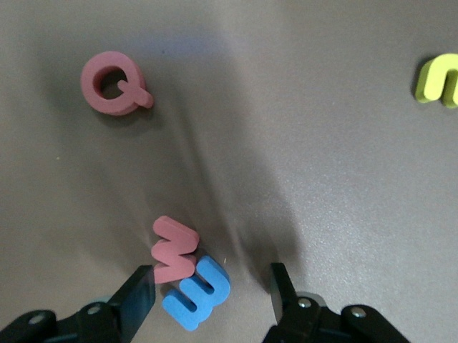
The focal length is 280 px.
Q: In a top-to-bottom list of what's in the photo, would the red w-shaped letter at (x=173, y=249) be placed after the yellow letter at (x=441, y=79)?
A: yes
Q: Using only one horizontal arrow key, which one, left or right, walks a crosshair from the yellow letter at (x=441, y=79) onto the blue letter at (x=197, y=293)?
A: left
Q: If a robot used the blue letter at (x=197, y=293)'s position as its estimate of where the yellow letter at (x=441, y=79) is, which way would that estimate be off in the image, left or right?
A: left
